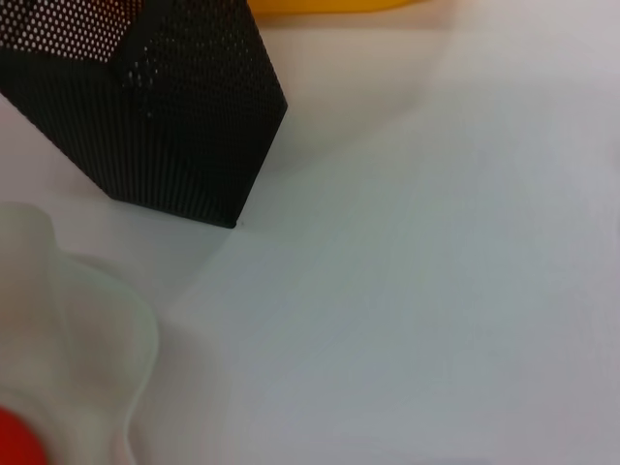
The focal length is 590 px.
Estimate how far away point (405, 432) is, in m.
0.215
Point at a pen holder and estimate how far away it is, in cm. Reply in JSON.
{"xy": [146, 108], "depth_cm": 19.3}
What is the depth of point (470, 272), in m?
0.235
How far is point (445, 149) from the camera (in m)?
0.263
